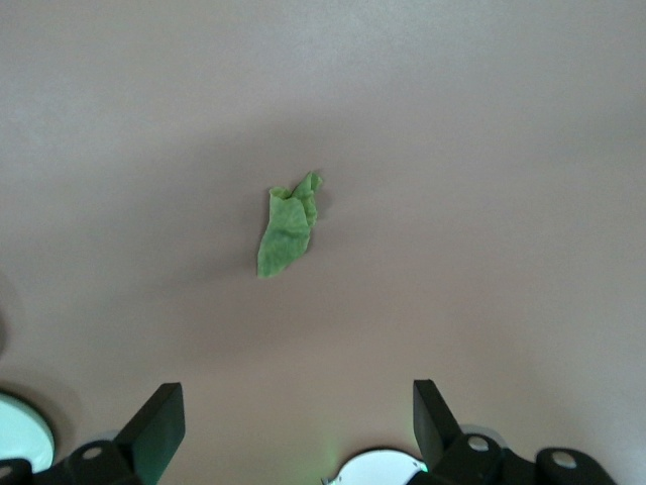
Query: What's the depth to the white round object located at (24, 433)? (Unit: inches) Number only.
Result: 22.8
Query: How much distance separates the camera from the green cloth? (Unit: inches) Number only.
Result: 17.9
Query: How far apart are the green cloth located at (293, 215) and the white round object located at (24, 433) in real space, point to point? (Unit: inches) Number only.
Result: 21.1
